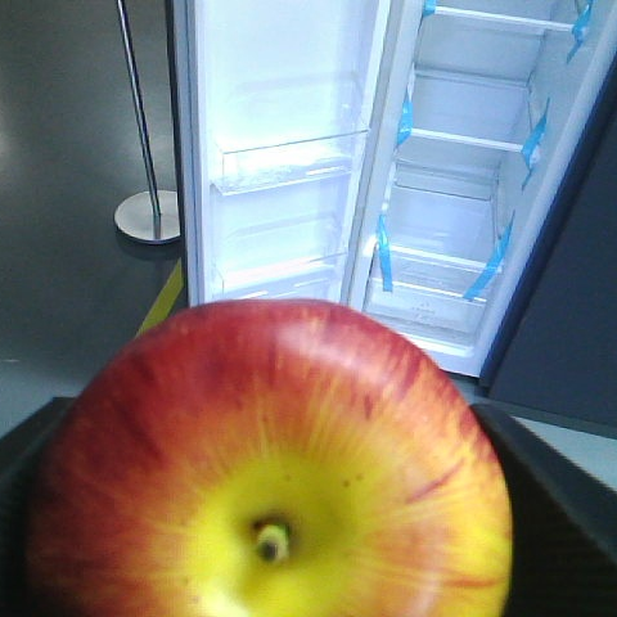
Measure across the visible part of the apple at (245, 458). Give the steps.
Physical size ~ 6.5 cm
Edges: (43, 458), (495, 458)
Size in pixels = 495 - 43 = 452 px
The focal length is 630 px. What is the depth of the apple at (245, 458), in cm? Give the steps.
Distance = focal length * physical size / size in pixels = 630 * 6.5 / 452 = 9.1 cm
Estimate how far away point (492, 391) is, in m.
1.56
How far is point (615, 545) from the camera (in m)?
0.07
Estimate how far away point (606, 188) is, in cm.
114.0
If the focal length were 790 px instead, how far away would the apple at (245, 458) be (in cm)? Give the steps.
Distance = focal length * physical size / size in pixels = 790 * 6.5 / 452 = 11.4 cm
